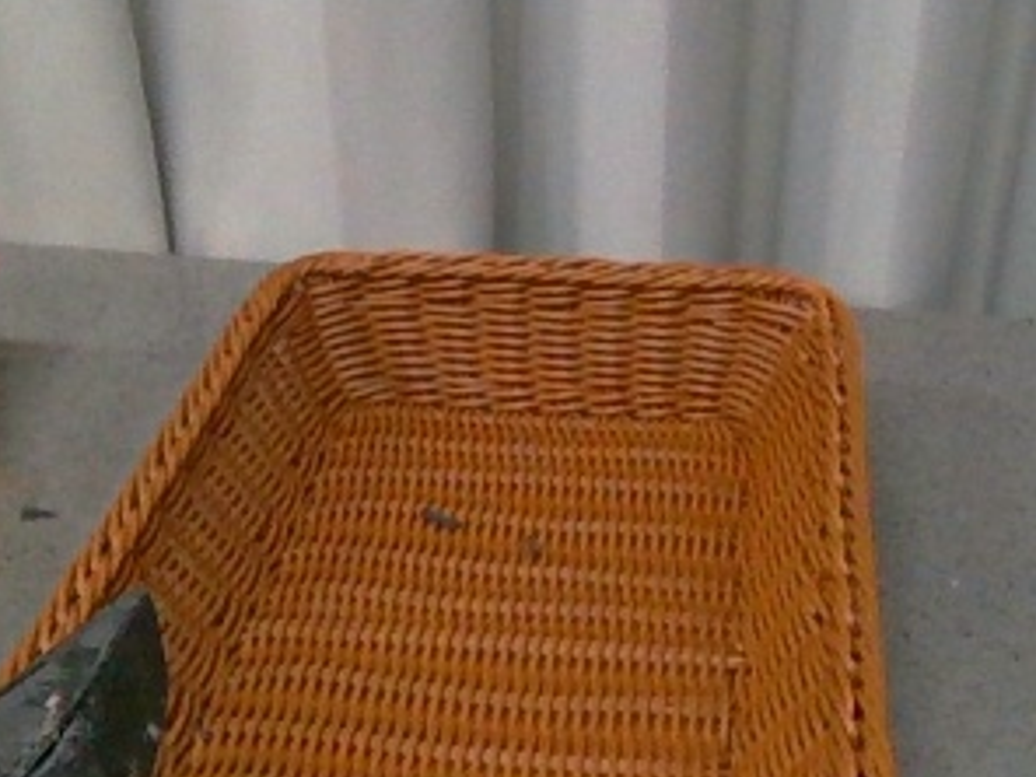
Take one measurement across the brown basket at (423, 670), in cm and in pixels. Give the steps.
Physical span ≈ 24.5 cm
Endpoints: (16, 653), (883, 690)
Span in pixels = sqrt((883 - 16)^2 + (690 - 653)^2) = 868 px
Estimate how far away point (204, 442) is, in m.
0.493
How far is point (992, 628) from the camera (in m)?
0.502
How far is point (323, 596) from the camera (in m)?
0.495
